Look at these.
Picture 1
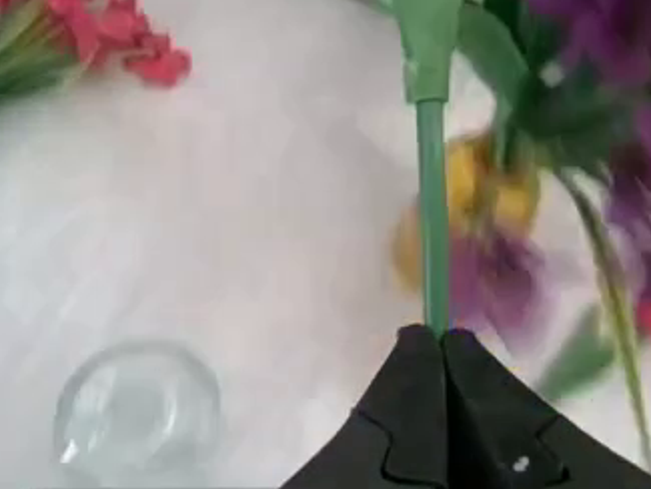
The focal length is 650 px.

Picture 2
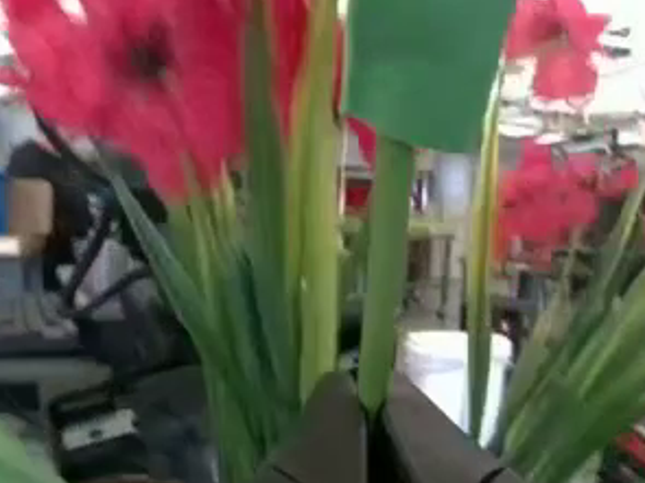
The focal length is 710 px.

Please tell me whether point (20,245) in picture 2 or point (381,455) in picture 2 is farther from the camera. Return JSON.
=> {"answer": "point (20,245) in picture 2"}
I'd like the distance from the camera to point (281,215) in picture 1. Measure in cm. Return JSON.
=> {"answer_cm": 41.8}
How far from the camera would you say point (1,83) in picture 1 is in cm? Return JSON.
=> {"answer_cm": 40.5}
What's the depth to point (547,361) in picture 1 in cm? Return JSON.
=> {"answer_cm": 39.7}
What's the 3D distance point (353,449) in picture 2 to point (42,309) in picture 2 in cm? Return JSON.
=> {"answer_cm": 111.3}
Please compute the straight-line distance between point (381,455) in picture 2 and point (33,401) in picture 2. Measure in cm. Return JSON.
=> {"answer_cm": 85.3}
